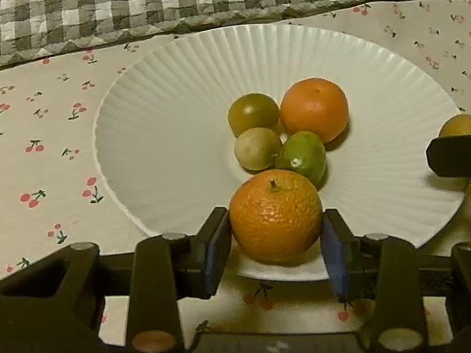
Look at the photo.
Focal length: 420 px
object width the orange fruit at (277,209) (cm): 3.2
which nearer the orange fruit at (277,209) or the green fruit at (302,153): orange fruit
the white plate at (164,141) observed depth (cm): 23.3
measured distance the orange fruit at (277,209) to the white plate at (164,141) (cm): 11.6
